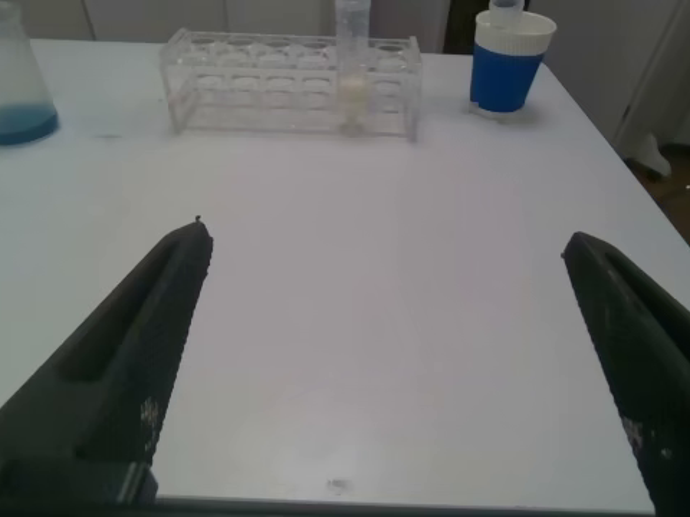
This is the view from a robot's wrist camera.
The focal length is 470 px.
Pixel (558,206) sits 15 inches from the camera.
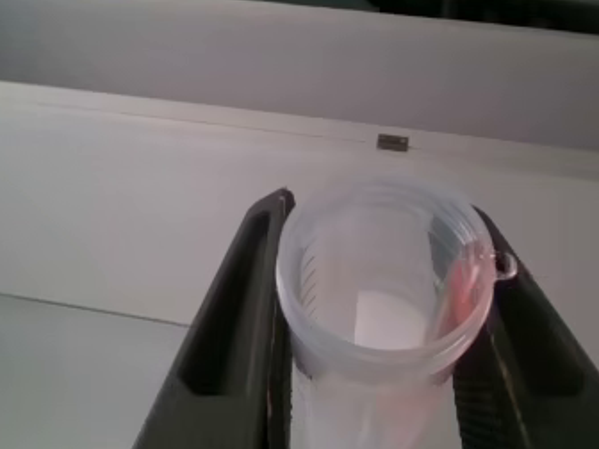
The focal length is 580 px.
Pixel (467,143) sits 32 inches from the camera.
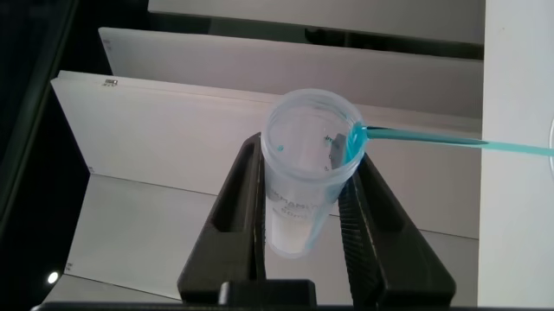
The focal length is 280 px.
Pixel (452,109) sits 38 inches from the camera.
